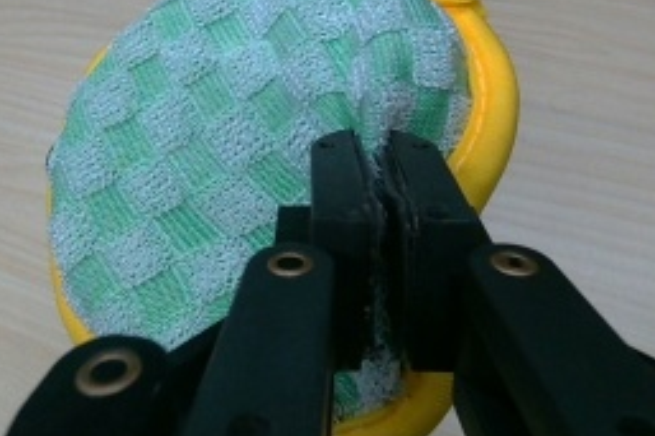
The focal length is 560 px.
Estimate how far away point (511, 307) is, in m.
0.063
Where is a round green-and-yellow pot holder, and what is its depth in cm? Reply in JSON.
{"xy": [268, 154], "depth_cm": 11.2}
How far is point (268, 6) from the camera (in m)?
0.134
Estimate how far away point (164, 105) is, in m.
0.124
